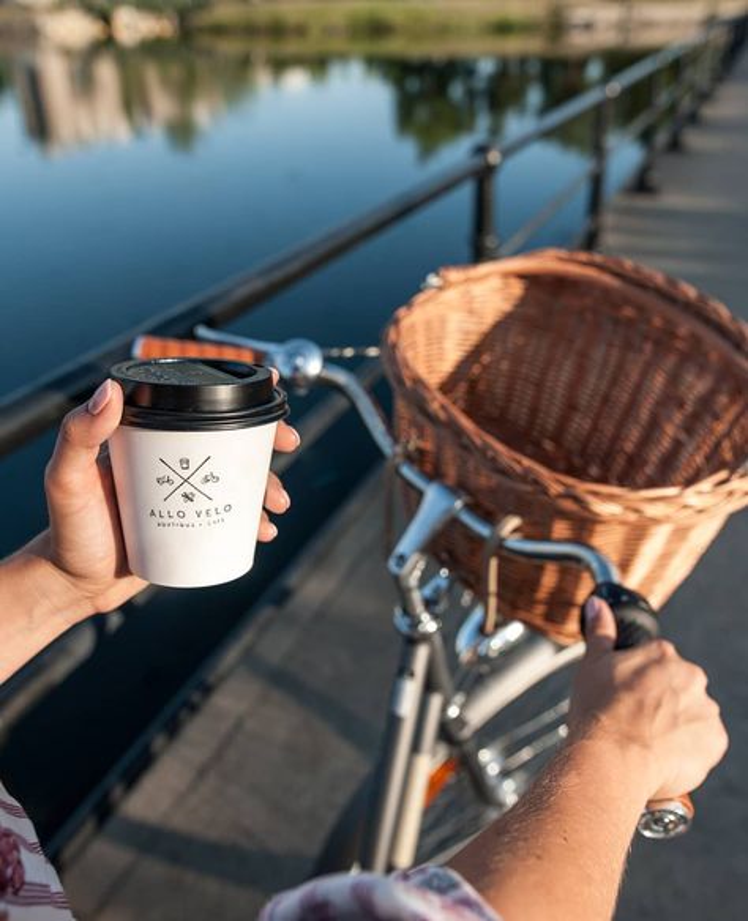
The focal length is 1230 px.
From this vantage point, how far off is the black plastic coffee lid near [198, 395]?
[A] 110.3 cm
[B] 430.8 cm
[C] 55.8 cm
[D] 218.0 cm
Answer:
C
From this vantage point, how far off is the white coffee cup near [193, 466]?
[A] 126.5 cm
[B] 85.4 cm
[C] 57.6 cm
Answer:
C
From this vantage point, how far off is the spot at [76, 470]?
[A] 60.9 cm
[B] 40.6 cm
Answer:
A
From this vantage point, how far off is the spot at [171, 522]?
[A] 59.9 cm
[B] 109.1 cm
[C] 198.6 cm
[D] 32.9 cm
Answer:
A
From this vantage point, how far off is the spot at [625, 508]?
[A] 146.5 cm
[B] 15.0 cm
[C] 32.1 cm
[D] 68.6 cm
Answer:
D
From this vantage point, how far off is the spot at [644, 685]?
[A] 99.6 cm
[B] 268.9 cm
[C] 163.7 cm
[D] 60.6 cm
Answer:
D
